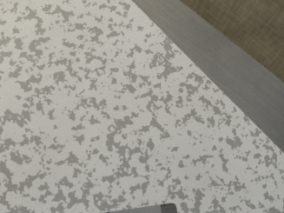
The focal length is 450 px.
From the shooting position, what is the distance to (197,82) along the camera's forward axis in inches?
13.36

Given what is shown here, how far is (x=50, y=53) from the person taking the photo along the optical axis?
13.01 inches

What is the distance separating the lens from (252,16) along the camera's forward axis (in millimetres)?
843

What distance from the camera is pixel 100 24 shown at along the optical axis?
1.126 feet

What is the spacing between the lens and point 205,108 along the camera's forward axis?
0.33 metres

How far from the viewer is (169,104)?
13.01 inches

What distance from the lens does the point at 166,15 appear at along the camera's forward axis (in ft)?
1.16

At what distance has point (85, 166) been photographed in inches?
12.15

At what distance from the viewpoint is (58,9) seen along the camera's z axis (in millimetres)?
342
